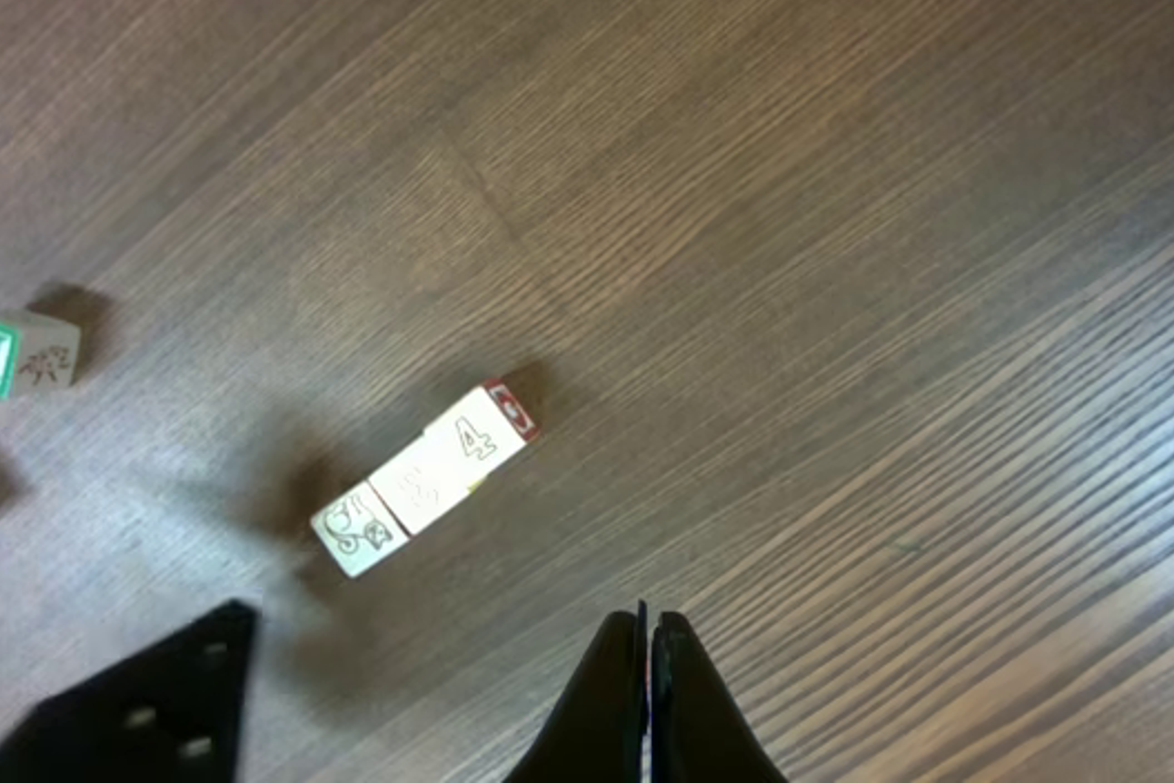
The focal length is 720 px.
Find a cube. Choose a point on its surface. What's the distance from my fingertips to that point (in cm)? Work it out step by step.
Where the fingertips would meet: pixel (645, 645), depth ≈ 9.5 cm
Cube: pixel (14, 348), depth ≈ 28.7 cm
Ahead = object depth − fingertip depth = 28.7 − 9.5 = 19.2 cm
Right of the fingertips ≈ -25.4 cm
Down from the fingertips ≈ -4.8 cm
Total distance = √(ahead² + right² + down²) = √(19.2² + (-25.4)² + (-4.8)²) = 32.2 cm
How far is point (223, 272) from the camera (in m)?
0.310
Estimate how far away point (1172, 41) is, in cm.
28.0
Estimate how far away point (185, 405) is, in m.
0.316
